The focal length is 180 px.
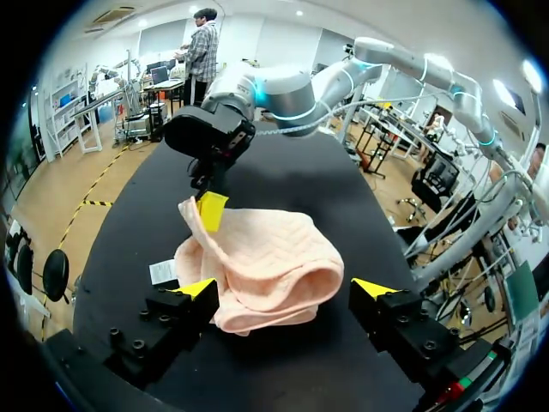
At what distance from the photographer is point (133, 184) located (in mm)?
324

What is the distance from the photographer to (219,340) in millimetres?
185

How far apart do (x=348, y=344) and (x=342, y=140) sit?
2.439 meters

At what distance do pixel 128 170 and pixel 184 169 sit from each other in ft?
5.086

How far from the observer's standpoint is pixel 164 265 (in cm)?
22.6

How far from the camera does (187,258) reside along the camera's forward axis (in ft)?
0.756

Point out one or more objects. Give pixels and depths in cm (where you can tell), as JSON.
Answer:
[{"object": "small white tag", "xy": [161, 271], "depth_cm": 22.0}, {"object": "towel", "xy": [267, 267]}]

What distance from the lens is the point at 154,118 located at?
1.565 m

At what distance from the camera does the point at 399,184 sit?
2231mm

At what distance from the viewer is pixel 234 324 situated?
6.39 inches

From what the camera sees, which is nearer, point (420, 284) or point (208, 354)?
point (208, 354)

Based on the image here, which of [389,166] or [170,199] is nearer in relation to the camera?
[170,199]

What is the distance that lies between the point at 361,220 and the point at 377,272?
137 millimetres

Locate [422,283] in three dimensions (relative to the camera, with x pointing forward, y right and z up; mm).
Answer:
(890, 956, -482)

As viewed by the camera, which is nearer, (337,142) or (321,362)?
(321,362)

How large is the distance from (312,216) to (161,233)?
0.970 ft

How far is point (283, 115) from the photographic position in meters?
0.307

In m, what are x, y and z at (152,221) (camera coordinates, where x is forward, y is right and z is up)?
(0.278, -0.242, -0.016)
